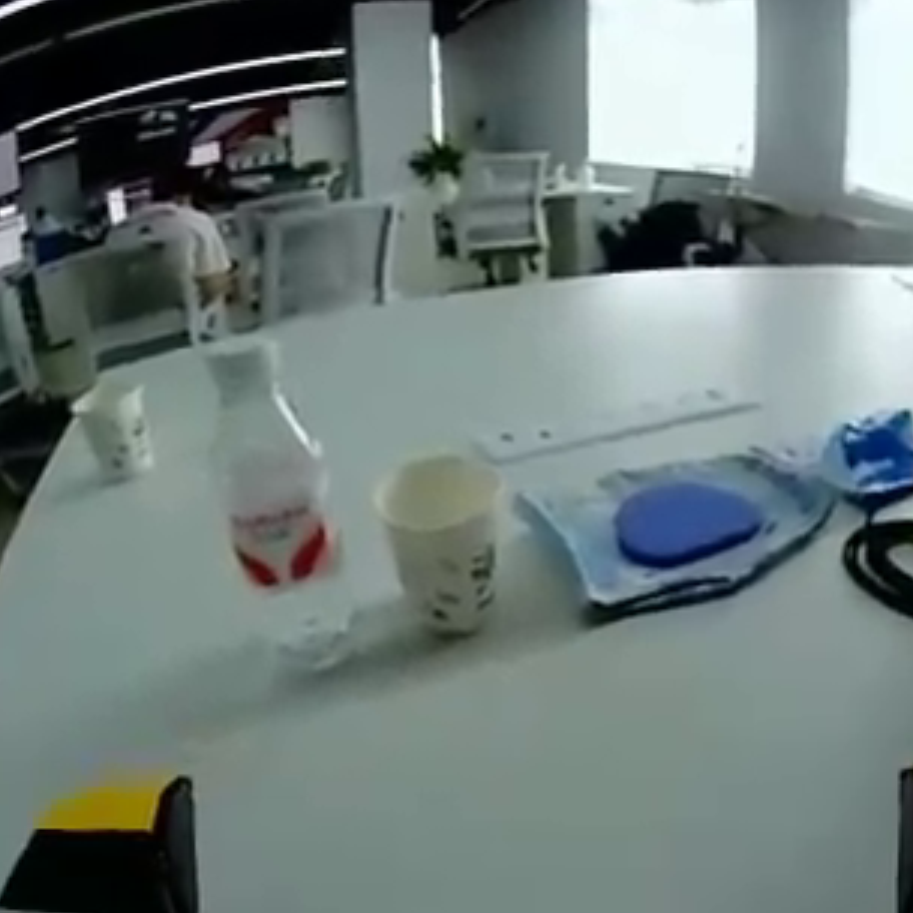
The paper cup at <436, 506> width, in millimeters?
52

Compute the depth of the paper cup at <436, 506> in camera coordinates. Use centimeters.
35.0

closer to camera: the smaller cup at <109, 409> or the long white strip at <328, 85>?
smaller cup

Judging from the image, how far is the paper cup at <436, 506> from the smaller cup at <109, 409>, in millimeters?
375

